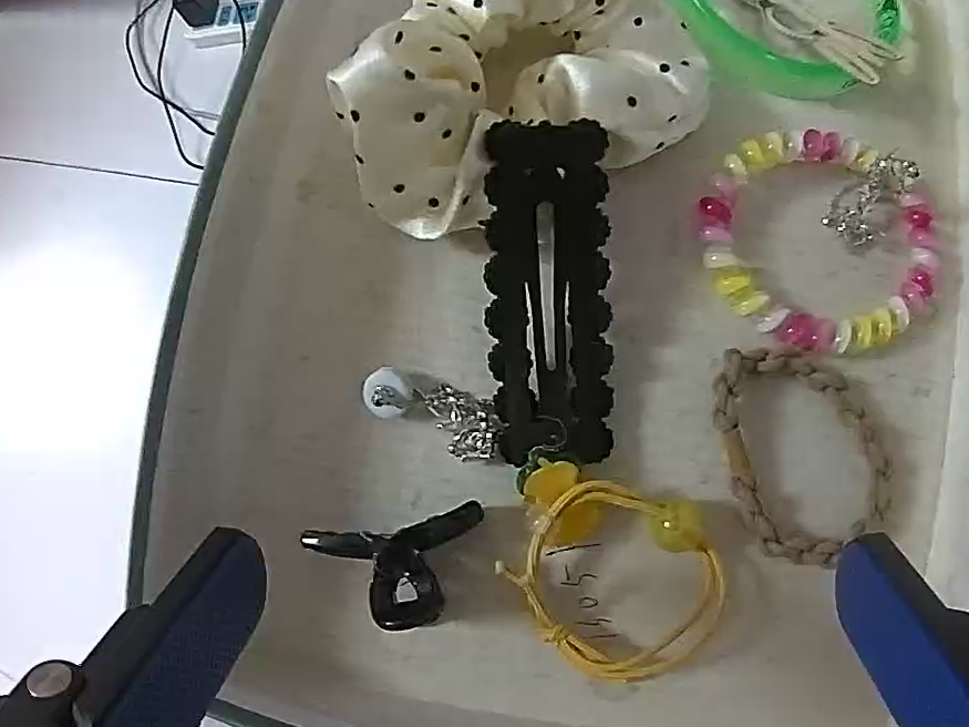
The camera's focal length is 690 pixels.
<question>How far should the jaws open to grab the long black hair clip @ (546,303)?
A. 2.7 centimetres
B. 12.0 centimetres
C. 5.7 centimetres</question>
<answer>A</answer>
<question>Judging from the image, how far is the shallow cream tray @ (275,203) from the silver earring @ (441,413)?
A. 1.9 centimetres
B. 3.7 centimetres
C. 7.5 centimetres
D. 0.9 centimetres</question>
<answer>C</answer>
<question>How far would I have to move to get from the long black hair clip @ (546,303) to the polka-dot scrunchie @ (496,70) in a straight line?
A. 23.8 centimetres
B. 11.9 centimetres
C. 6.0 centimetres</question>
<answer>C</answer>
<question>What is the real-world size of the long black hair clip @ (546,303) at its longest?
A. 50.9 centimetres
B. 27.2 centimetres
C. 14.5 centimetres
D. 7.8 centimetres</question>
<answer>D</answer>
